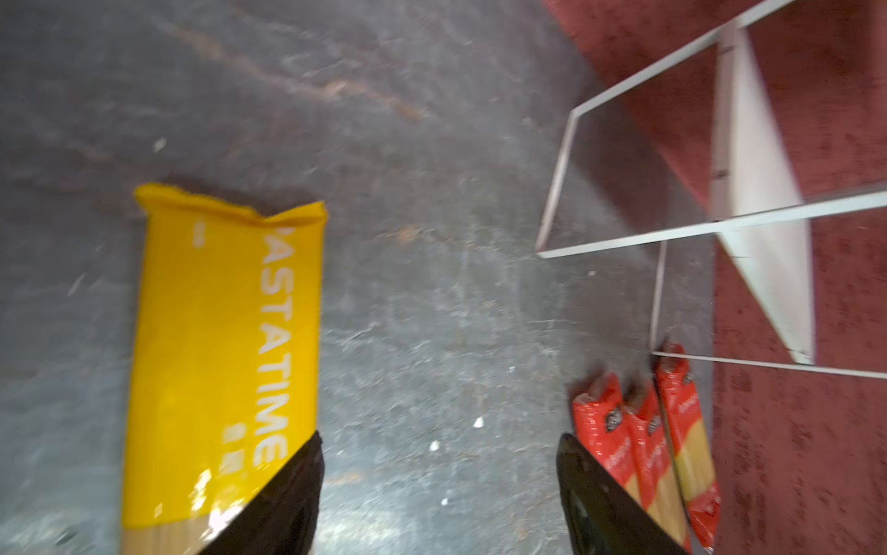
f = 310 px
Does the long yellow pasta pack at (223,390) appear on the left or right relative to the tool tip? Format: JSON

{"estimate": "left"}

How far in the gripper's pointing direction does the long yellow pasta pack at (223,390) lie beyond the fingertips in meters? Round it. Format: JSON

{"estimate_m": 0.06}

